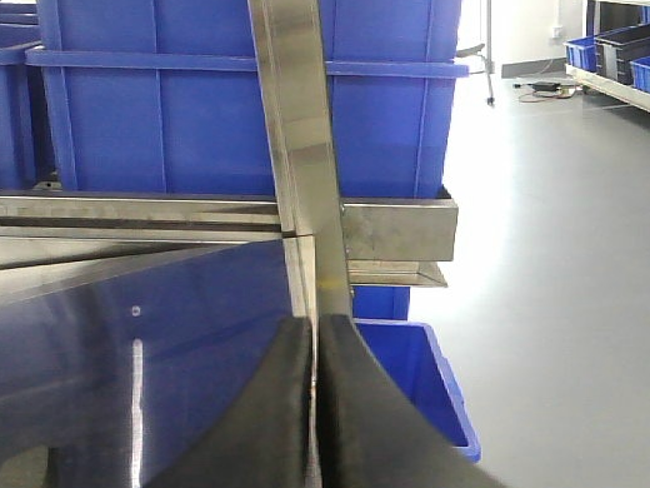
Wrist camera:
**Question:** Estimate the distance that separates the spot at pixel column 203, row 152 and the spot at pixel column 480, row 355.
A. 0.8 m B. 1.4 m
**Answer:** B

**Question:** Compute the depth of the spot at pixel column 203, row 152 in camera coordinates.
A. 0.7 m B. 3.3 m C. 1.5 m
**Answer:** A

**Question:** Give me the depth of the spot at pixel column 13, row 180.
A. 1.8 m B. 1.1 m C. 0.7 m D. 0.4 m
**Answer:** C

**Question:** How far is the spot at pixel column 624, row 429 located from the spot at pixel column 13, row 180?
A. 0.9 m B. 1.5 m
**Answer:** B

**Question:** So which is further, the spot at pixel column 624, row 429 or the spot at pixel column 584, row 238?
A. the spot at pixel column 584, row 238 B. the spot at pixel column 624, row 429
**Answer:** A

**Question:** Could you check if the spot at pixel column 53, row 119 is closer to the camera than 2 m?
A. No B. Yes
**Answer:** B

